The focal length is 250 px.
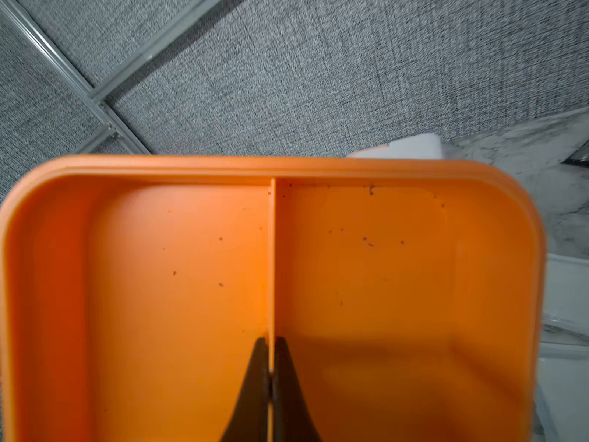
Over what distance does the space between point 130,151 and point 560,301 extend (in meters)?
1.06

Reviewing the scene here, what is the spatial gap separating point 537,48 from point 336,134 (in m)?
0.35

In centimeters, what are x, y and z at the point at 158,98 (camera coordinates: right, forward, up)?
(-40.0, 67.9, 33.5)

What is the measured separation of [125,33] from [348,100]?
1.858ft

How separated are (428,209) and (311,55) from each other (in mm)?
518

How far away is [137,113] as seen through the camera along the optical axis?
0.74m

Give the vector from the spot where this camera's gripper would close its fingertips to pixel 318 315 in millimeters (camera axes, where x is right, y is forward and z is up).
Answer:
(20, 21, 8)

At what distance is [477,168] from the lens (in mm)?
91

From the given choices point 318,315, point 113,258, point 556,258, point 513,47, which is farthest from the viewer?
point 513,47

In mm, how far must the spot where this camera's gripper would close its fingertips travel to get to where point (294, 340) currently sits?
21

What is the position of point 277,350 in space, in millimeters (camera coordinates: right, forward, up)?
(-6, 84, -41)

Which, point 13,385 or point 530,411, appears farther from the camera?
point 530,411

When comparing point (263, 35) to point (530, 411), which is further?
point (263, 35)

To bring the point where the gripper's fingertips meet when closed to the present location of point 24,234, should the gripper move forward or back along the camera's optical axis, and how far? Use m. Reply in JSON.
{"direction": "back", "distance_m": 0.024}

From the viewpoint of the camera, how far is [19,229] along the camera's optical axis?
71 millimetres

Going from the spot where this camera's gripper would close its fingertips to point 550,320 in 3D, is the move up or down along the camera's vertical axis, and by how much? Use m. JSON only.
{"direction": "down", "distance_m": 0.065}

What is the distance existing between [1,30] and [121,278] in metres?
0.95

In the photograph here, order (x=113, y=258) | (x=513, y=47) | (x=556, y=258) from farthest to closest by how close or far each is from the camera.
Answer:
(x=513, y=47) > (x=556, y=258) > (x=113, y=258)

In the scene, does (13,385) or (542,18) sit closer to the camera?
(13,385)

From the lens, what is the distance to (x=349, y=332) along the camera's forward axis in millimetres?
121

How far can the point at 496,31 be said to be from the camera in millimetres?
433

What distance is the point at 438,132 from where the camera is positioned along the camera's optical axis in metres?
0.57

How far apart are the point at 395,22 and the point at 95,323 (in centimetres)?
57.5

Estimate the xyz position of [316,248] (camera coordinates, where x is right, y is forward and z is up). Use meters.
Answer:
(0.009, 0.111, -0.011)

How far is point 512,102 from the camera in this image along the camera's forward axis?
49.8 centimetres

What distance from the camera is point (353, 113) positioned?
585 millimetres

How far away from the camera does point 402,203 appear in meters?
0.11
